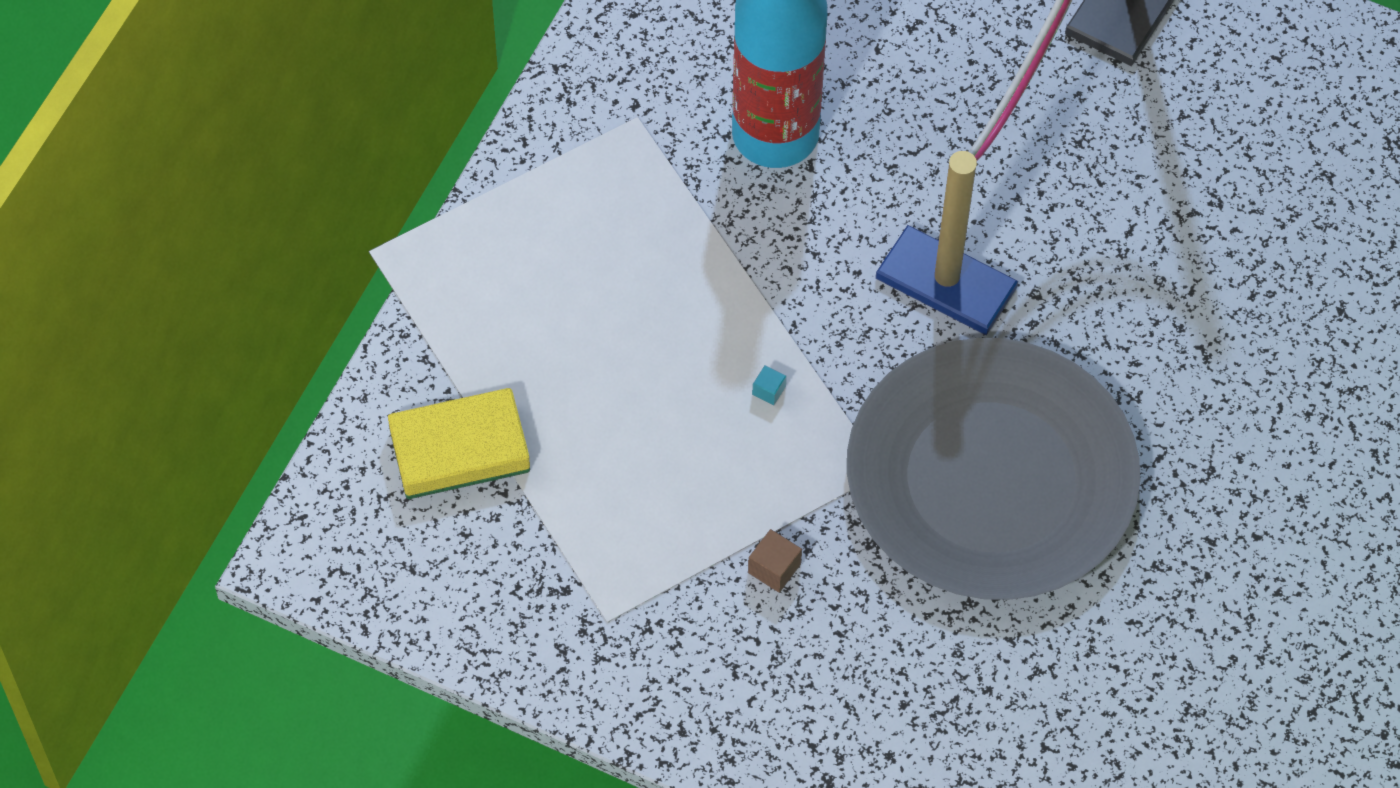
Input: how far away is the plate at column 993, row 468 from the camera in this shot
Give it in cm.
Output: Approximately 286 cm.
Input: the sponge at column 459, row 443 further than 170 cm from cam
Output: Yes.
Input: Find the distance between the cube at column 774, row 560 and the camera. Give it in cm.
Output: It's about 279 cm away.
Input: Checking: how far is the cube at column 774, row 560 from the plate at column 993, row 468 in cm?
Output: Roughly 21 cm in a straight line.
Input: Distance of the sponge at column 459, row 443 relative to point column 369, row 213 in cm?
Output: It comes to 88 cm.
Input: hey which is further back, point column 369, row 213 or point column 806, row 325
Output: It would be point column 369, row 213.
Input: What depth does the camera see point column 1069, row 452 at in cm?
Output: It's roughly 286 cm from the lens.
